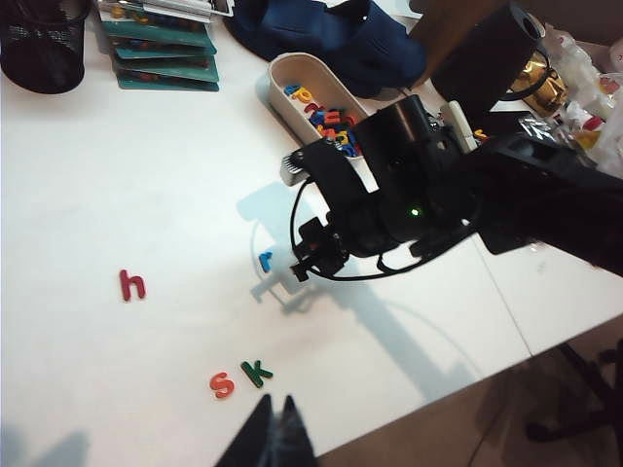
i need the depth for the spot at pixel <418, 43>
around 746 millimeters
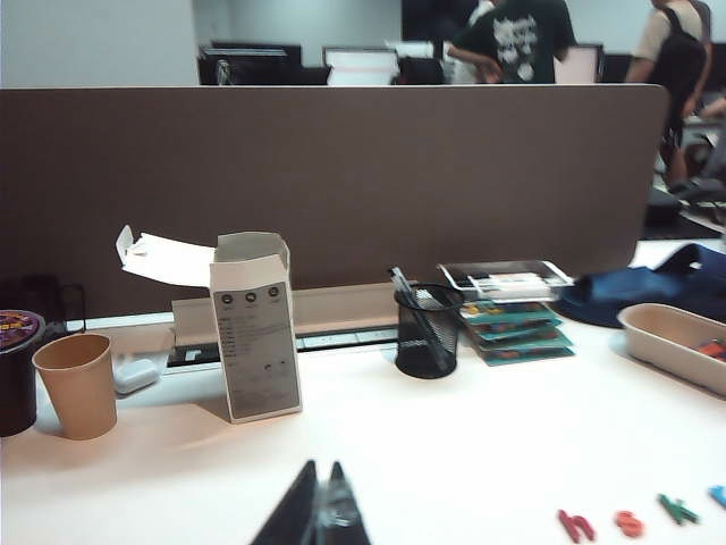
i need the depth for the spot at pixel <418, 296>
around 700 millimeters
